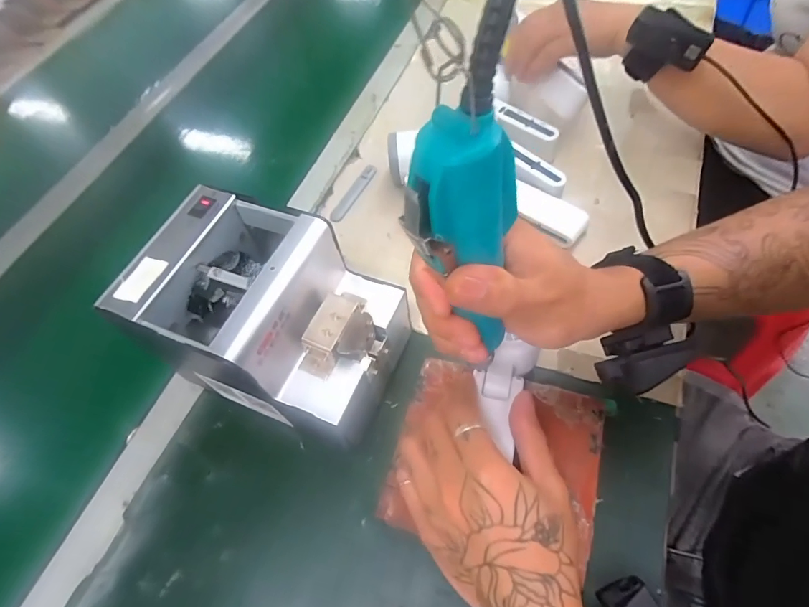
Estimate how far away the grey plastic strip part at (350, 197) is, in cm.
53.6
